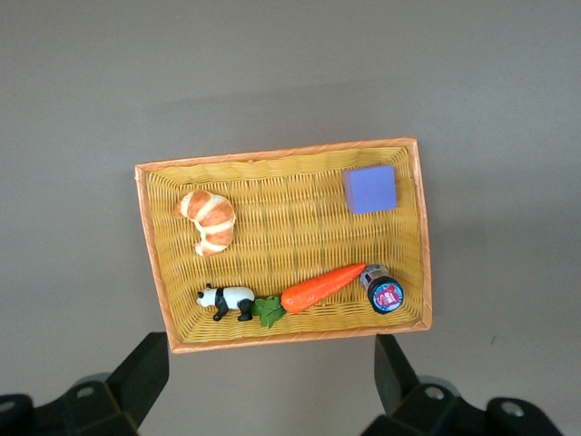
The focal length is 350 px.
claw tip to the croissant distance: 14.5 inches
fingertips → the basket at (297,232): 15.8 inches
